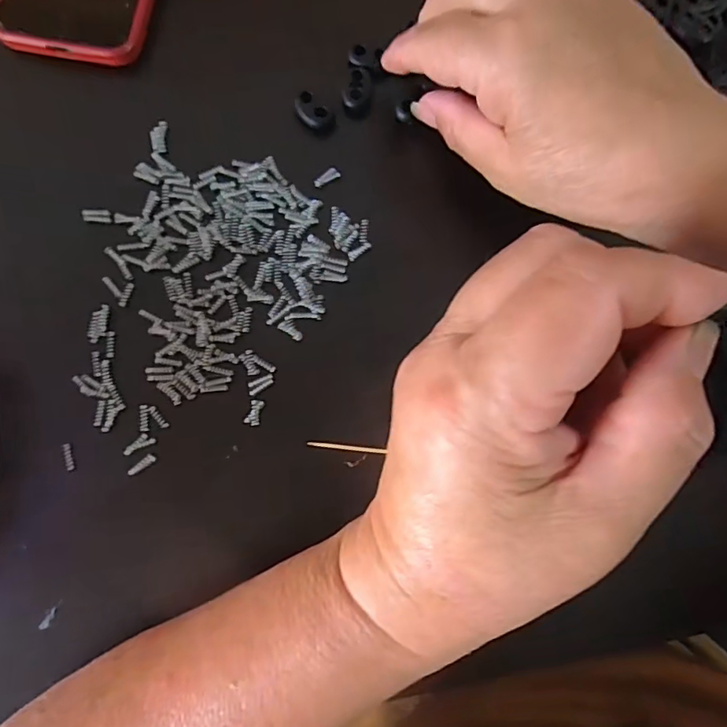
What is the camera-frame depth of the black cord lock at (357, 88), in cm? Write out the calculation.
Edge pixels: (365, 69), (350, 114)
Real span across the line of sight ≈ 2.3 cm
Apparent span = √((365 - 350)² + (114 - 69)²) = 47 px
Focal length ≈ 520 px
Distance from the camera = focal length · real span / apparent span = 520 · 2.3 / 47 = 25.4 cm
